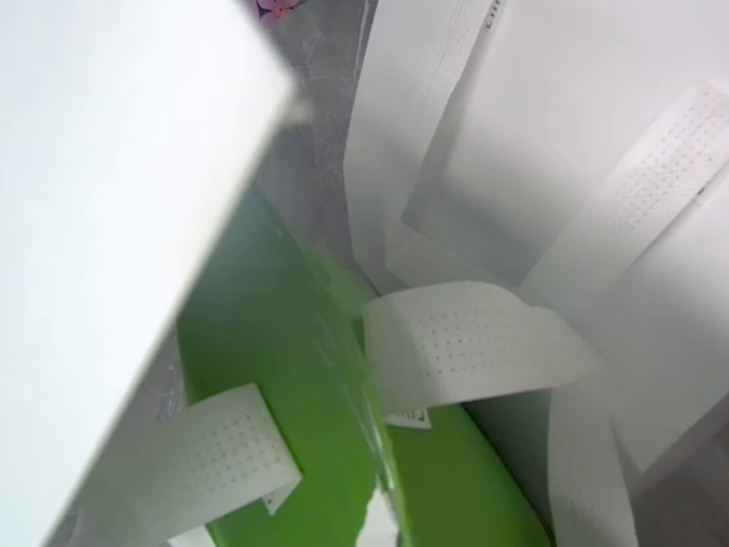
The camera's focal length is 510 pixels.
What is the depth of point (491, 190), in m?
0.216
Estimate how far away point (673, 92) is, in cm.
15.9
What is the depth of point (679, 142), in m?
0.157
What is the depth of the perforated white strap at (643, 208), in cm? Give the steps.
True size: about 2.4 cm
Opposite edges: (610, 175), (664, 229)
Apparent size = sqrt((664 - 610)^2 + (229 - 175)^2) = 76 px
Distance = focal length * true size / apparent size = 510 * 2.4 / 76 = 16.1 cm
